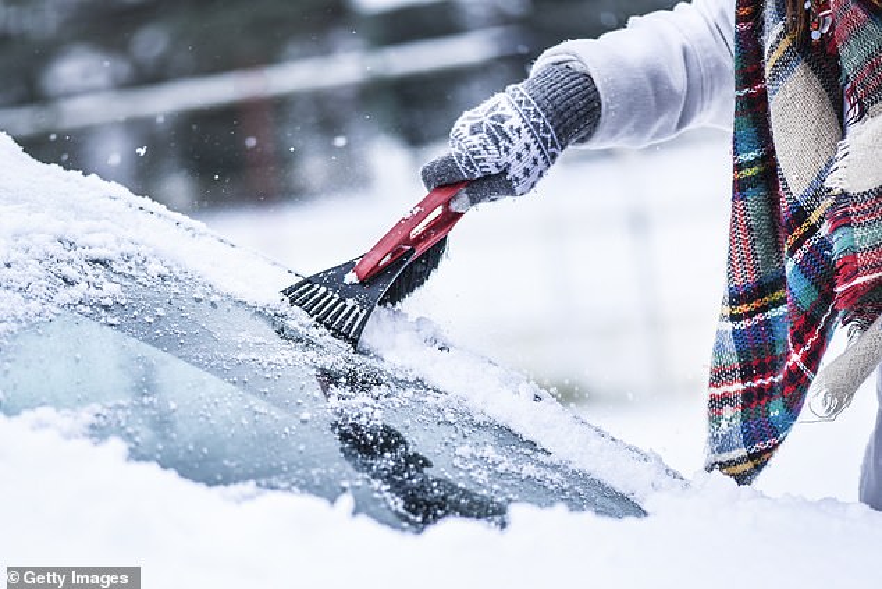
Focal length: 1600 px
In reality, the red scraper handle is 3cm wide.
